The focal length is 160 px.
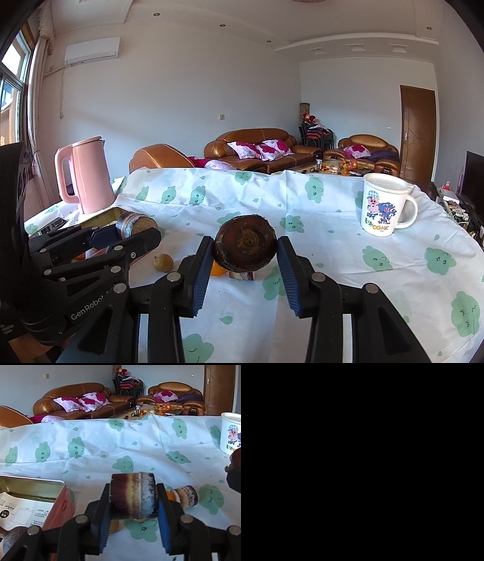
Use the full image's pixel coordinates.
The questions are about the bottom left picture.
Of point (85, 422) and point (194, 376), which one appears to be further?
point (194, 376)

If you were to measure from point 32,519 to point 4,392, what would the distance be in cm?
252.4

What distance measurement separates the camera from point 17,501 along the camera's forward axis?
239 mm

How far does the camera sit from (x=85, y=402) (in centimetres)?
260.5

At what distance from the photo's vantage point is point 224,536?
0.064 m

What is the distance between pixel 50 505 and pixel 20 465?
18.7 cm

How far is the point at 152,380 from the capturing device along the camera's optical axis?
3.977m

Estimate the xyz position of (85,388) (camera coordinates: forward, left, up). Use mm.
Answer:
(3069, 744, 1523)

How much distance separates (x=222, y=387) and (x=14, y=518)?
15.354ft

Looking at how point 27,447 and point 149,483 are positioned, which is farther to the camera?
point 27,447

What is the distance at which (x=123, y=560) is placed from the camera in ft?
0.521

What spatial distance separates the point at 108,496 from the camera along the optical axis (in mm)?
100

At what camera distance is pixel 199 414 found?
2976 millimetres

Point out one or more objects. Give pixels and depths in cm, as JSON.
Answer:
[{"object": "open metal tin", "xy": [14, 486], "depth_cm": 24.2}, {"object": "tablecloth", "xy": [91, 462], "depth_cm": 35.3}]

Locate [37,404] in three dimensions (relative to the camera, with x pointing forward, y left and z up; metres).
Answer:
(2.303, 1.387, 0.916)

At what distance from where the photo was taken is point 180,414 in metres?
2.216

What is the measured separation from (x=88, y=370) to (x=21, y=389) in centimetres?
183.2

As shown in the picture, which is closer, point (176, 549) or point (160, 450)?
point (176, 549)
